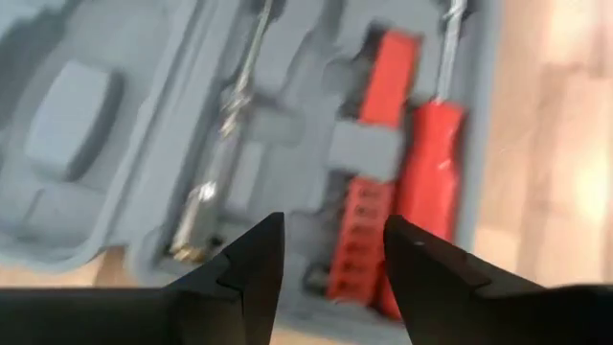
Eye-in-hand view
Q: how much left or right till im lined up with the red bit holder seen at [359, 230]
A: Right by 0.4 inches.
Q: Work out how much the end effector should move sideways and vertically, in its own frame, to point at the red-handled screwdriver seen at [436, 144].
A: Right by 1.7 inches / up by 0.9 inches.
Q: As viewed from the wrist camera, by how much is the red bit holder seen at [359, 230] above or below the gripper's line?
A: Down by 0.4 inches.
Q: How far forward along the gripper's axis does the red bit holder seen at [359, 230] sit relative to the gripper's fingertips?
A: 0.6 inches.
